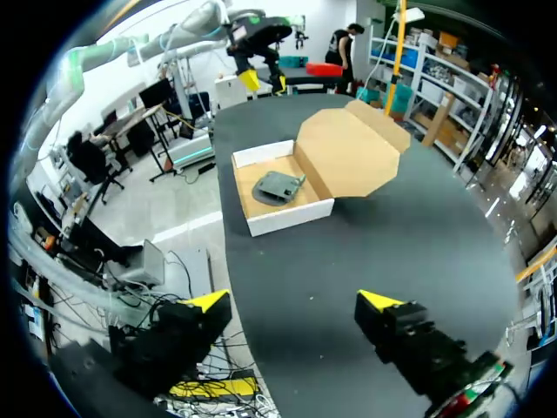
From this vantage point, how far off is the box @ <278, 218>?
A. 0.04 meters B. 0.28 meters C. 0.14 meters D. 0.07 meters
B.
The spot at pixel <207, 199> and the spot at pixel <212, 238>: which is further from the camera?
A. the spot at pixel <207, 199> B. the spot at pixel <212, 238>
A.
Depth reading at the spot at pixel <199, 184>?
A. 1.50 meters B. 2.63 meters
A.
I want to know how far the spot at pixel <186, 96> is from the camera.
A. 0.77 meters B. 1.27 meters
B.
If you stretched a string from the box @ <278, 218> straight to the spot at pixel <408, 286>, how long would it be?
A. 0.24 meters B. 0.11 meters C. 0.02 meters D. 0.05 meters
A.
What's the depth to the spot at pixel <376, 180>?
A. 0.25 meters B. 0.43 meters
A.
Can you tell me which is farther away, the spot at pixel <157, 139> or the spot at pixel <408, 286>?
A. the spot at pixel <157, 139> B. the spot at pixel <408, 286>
A.
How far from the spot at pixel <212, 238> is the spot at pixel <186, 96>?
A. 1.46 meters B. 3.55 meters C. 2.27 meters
A.
